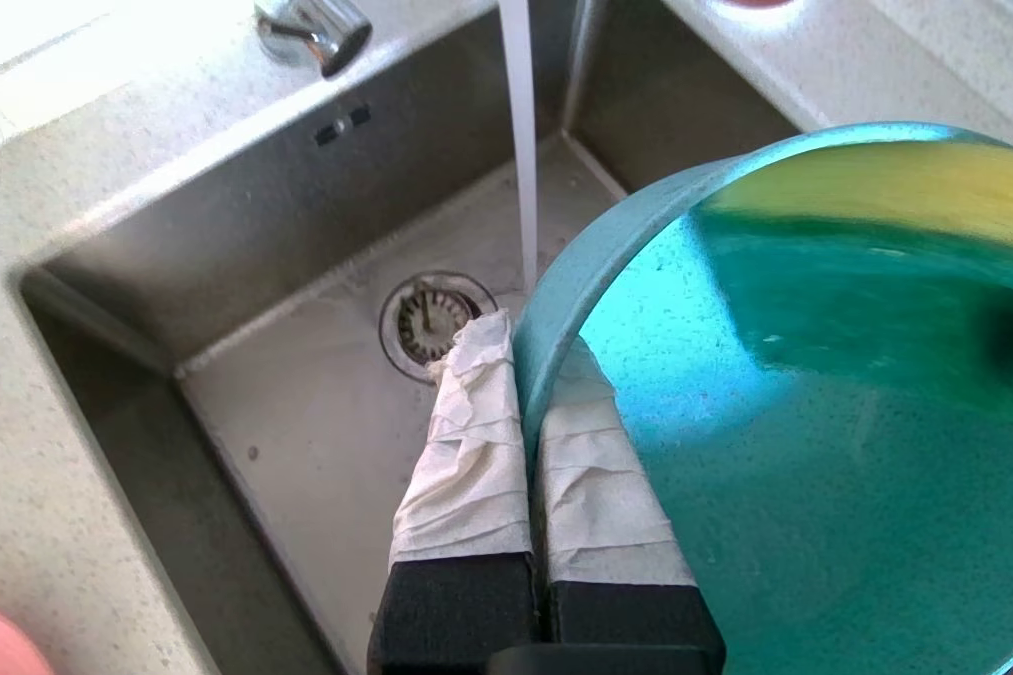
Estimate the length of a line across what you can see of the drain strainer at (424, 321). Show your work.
Actual size ≈ 11.3 cm
Opposite edges: (390, 361), (466, 275)
Apparent size = sqrt((466 - 390)^2 + (361 - 275)^2) = 115 px
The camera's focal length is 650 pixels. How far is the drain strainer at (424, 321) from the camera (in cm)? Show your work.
Depth = focal length * actual size / apparent size = 650 * 11.3 / 115 = 63.9 cm
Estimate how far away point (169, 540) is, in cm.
38.5
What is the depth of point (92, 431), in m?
0.384
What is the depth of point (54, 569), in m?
0.344
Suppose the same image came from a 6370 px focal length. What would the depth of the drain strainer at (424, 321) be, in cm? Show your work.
Depth = focal length * actual size / apparent size = 6370 * 11.3 / 115 = 625.9 cm
